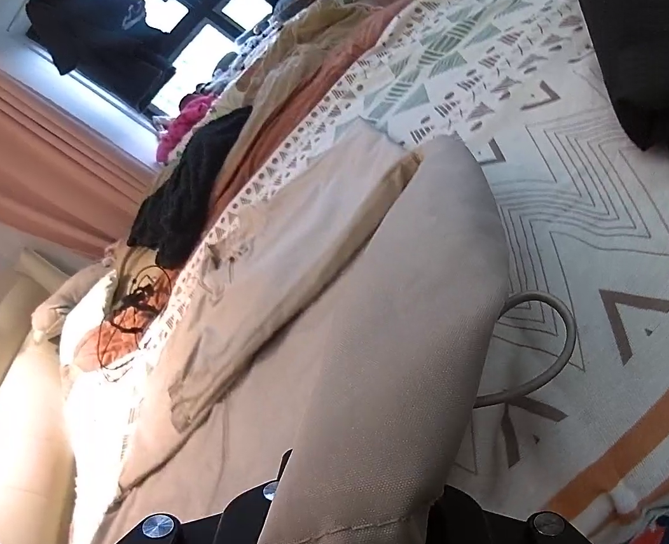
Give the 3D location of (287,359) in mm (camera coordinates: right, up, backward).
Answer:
(-44, -80, -356)

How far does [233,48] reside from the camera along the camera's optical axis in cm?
220.6

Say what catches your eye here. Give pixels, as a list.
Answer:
- grey cord (570, 337)
- trousers (376, 322)

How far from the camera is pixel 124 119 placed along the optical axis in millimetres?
1930

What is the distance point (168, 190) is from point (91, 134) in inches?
27.99

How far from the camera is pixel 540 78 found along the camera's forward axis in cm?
30.9

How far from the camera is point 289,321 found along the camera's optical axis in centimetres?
38.8

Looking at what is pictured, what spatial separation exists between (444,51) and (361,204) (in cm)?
34.1

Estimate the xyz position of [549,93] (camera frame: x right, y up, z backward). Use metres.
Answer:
(0.189, 0.167, -0.288)

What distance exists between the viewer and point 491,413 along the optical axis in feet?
0.61

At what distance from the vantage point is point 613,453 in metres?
0.13

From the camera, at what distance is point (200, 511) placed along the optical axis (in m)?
0.33

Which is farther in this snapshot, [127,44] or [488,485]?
[127,44]

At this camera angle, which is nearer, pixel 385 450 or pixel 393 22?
pixel 385 450

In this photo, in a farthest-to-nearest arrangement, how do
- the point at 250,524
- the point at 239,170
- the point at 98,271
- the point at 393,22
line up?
the point at 98,271 > the point at 239,170 > the point at 393,22 > the point at 250,524

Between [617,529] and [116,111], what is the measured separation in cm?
253.4

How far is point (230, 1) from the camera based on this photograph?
2.04m

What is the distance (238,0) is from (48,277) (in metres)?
1.98
